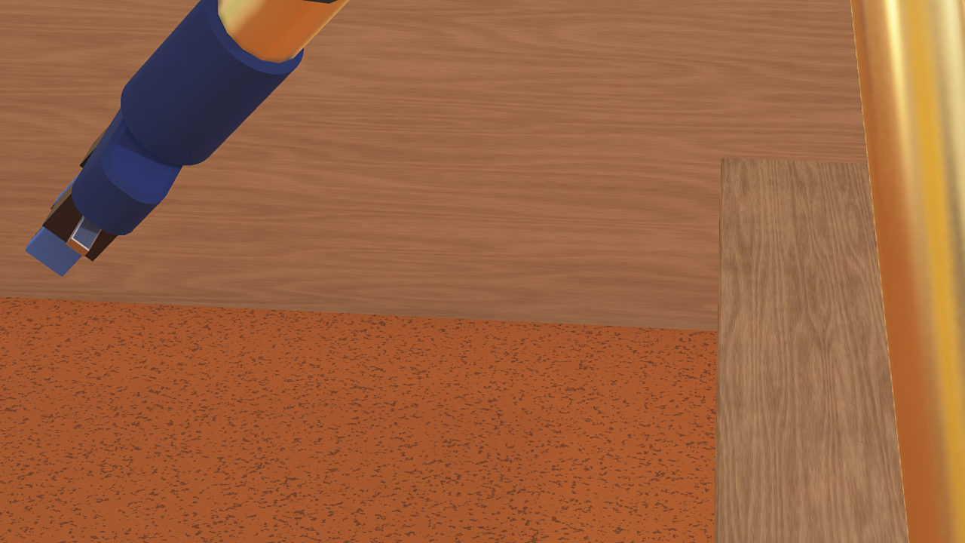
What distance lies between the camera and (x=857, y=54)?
735 millimetres

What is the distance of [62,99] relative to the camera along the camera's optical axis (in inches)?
149.76

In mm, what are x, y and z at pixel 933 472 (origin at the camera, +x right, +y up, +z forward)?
(176, -78, 765)

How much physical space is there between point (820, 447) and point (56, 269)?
0.625 m

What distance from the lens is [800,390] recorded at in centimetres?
145.5

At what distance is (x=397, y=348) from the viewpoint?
372.5cm

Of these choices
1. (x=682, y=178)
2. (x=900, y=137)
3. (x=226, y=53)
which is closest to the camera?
(x=900, y=137)

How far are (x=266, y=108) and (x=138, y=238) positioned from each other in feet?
1.265

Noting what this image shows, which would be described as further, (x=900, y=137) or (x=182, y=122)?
(x=182, y=122)

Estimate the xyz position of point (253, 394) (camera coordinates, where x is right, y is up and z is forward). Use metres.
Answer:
(-0.411, -0.220, 3.526)

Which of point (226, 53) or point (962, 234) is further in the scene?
point (226, 53)

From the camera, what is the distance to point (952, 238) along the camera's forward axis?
73.7 centimetres

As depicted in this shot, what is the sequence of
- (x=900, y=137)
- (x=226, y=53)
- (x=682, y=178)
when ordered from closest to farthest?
(x=900, y=137) < (x=226, y=53) < (x=682, y=178)

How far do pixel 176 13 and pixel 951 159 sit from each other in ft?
10.216

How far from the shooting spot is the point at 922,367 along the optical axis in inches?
29.66

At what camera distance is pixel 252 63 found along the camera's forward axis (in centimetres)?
82.3

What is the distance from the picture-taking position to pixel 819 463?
4.399 feet

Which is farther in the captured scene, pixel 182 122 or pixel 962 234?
pixel 182 122

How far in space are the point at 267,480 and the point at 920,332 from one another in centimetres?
253.1

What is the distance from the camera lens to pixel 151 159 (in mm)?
869

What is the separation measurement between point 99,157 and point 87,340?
2.962 meters

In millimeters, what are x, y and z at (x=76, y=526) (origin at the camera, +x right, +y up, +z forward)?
(-631, -397, 3053)

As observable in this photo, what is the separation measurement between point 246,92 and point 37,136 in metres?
3.104
